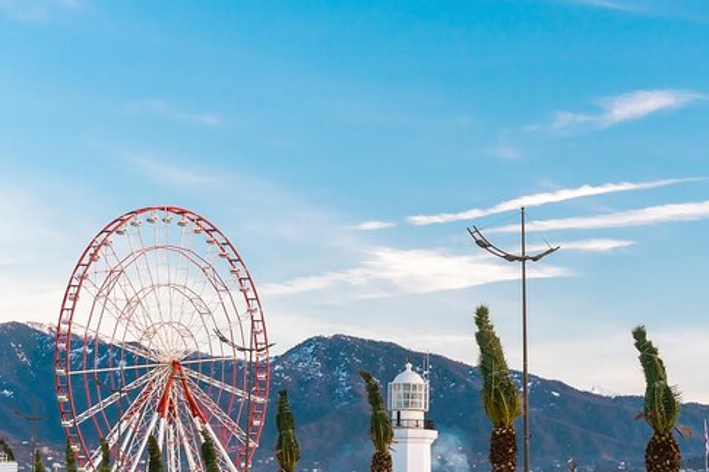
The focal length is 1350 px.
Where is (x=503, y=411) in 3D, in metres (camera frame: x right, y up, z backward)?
(5.67, -6.68, -51.53)

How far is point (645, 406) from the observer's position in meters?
48.9

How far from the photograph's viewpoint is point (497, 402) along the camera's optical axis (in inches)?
2034

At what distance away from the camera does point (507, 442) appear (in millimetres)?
51286

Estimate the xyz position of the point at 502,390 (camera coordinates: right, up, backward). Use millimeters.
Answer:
(5607, -5890, -51456)

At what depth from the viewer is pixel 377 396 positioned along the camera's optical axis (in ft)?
214

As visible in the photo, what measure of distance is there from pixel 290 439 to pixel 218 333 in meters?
8.78

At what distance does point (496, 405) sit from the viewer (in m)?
51.8

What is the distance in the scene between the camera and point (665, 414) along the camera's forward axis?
47.6m

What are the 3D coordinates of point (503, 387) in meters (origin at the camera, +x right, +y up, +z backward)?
(5.67, -5.79, -51.55)

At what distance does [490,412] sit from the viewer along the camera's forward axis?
5217 centimetres

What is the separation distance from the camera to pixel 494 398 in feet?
170

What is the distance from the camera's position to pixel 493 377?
171 ft
